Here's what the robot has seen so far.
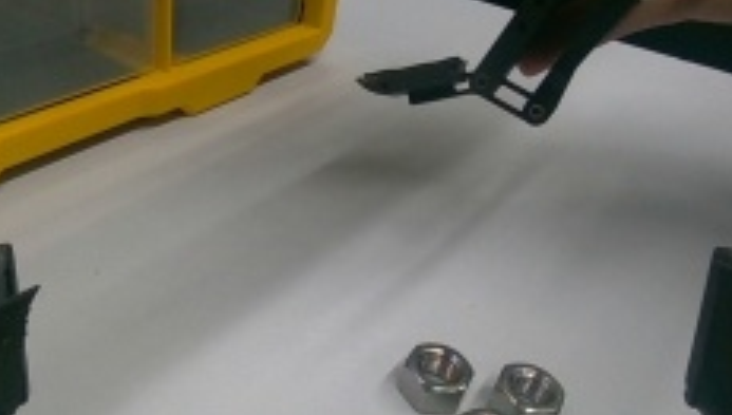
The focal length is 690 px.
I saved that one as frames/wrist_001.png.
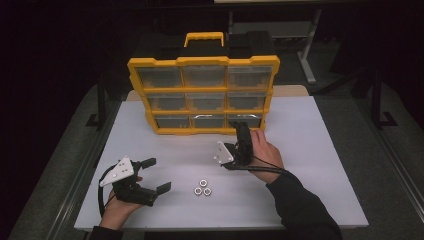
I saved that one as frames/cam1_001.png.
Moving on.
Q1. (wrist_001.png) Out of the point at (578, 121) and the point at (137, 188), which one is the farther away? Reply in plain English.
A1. For the point at (578, 121) versus the point at (137, 188), the deeper object is the point at (578, 121).

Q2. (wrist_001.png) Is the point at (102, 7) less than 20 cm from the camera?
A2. no

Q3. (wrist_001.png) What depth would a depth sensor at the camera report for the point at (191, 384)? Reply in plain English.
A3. In camera coordinates, the point at (191, 384) has a depth of 21.5 cm.

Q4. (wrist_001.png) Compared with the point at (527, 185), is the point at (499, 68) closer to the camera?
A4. yes

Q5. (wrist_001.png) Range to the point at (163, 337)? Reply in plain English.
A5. From where the picture was taken, the point at (163, 337) is about 22.9 cm away.

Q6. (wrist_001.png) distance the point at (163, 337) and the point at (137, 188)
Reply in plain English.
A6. A straight line from the point at (163, 337) to the point at (137, 188) would be 9.3 cm long.

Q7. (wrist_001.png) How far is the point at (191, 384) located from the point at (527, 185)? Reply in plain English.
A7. Going straight from the point at (191, 384) to the point at (527, 185) covers 21.5 cm.

